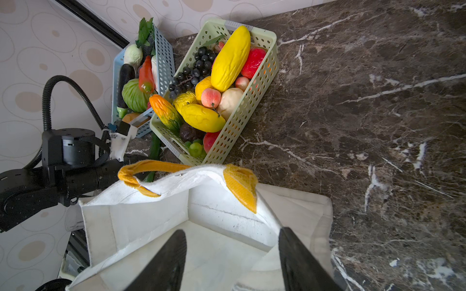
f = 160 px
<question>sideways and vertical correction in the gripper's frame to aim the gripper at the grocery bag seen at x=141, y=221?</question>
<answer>left: 6.0in; down: 5.7in</answer>
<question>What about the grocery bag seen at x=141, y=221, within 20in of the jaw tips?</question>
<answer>yes</answer>
